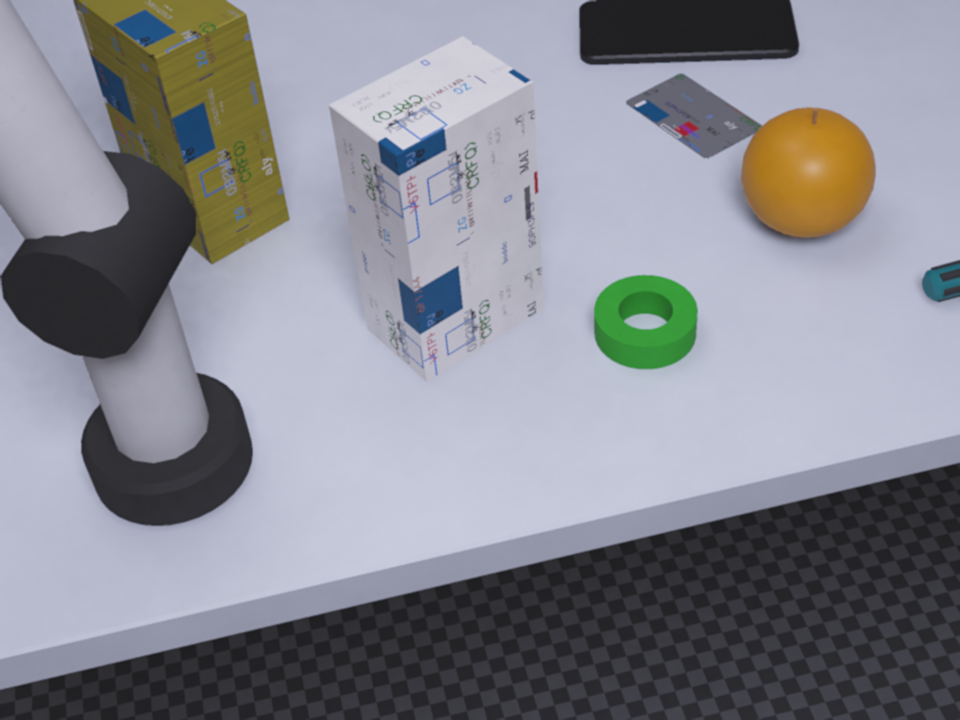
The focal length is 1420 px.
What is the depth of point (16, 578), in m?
0.76
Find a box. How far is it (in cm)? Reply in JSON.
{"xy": [443, 203], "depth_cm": 75.6}
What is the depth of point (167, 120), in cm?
84.2
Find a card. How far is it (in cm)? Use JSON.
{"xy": [694, 115], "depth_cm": 99.3}
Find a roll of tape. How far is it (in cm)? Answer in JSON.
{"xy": [645, 341], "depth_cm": 81.9}
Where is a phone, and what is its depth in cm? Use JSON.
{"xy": [685, 31], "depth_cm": 105.2}
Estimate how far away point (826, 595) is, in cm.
164.2
